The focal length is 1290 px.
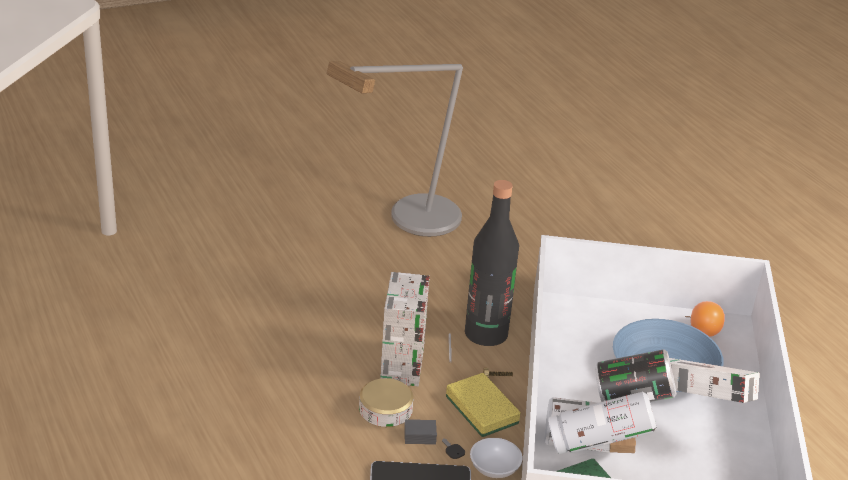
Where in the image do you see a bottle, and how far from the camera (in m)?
(493,273), 2.121 m

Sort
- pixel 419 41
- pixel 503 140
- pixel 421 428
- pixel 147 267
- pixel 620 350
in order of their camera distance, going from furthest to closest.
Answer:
pixel 419 41
pixel 503 140
pixel 147 267
pixel 620 350
pixel 421 428

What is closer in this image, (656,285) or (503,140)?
(656,285)

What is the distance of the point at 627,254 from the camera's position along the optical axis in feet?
7.473

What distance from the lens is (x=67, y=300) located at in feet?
7.345

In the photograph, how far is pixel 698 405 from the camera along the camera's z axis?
210.8cm

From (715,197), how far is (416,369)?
0.889 metres

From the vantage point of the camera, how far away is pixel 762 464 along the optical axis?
6.566 feet

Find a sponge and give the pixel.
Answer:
[482, 404]

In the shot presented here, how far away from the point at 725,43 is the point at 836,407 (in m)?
1.397

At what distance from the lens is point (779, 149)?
2.844m

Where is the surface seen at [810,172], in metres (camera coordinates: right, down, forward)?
(0.829, -0.145, 2.769)

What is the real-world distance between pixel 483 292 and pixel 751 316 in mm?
520

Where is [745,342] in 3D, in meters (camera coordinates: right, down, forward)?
(0.562, 0.179, 2.255)

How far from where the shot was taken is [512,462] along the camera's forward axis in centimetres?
196.3

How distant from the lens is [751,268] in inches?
89.20

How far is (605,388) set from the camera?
1.930 meters

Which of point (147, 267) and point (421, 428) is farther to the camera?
point (147, 267)

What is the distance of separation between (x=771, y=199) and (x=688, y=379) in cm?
80.2
